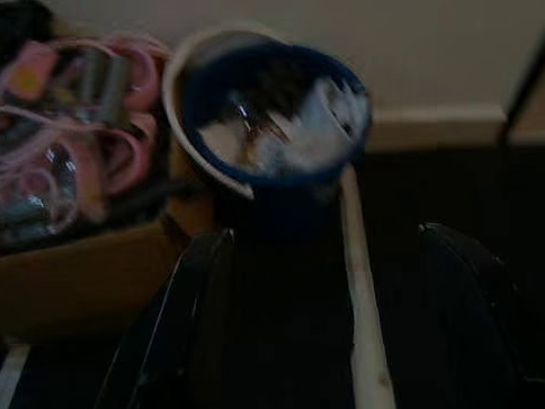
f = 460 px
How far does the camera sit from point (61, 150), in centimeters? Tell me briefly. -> Point (61, 150) lies at roughly 60.2 cm from the camera.
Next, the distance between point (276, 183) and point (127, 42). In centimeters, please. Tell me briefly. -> The distance from point (276, 183) to point (127, 42) is 34.2 cm.
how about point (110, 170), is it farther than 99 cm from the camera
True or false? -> false
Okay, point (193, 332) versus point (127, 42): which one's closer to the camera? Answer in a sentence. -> In the comparison between point (193, 332) and point (127, 42), the closer to the camera is point (193, 332).
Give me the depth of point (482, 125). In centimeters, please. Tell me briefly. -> The camera's distance to point (482, 125) comes out to 94.3 cm.
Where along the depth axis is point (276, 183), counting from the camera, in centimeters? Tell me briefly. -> In camera coordinates, point (276, 183) has a depth of 64.9 cm.
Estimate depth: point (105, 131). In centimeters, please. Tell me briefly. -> Point (105, 131) is at a depth of 62.5 cm.
